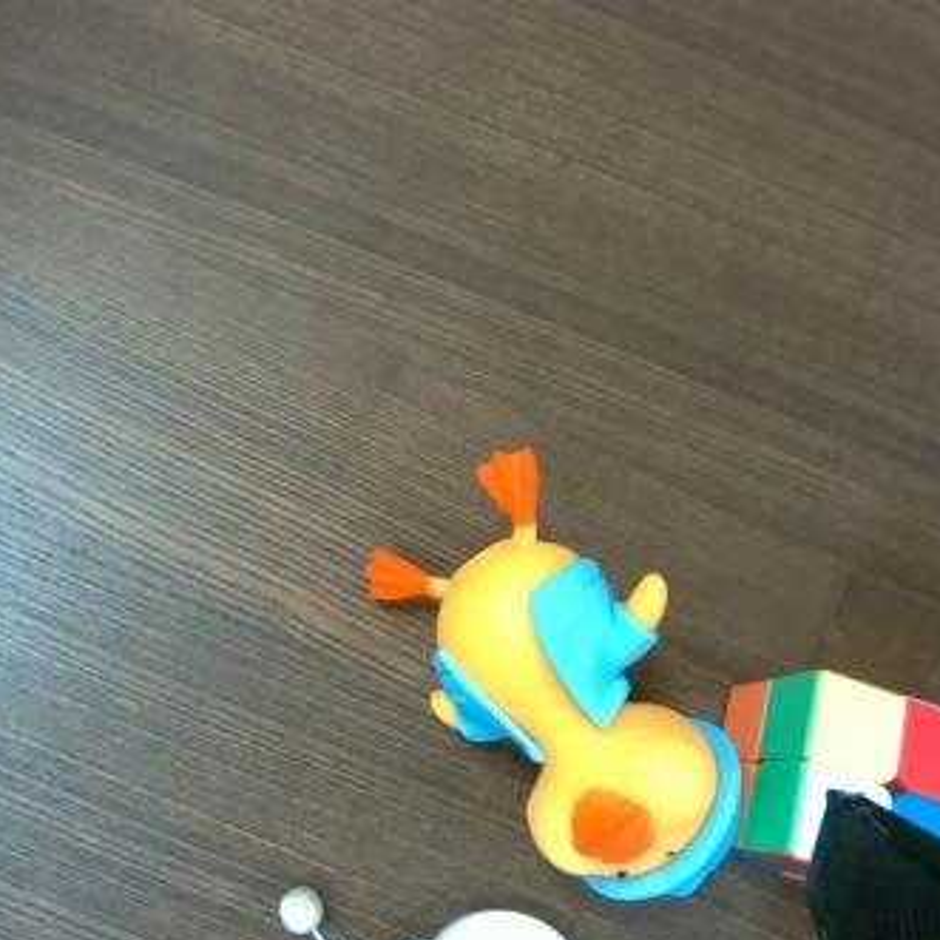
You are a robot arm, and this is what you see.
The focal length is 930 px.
How far forward, along the gripper's axis, is the multicoloured cube from the tips of the jaws?
Answer:
To be level with the multicoloured cube, the gripper must still advance 118 mm.
left or right of the gripper, the multicoloured cube?
Answer:
To reach the multicoloured cube, the hand has to go right.
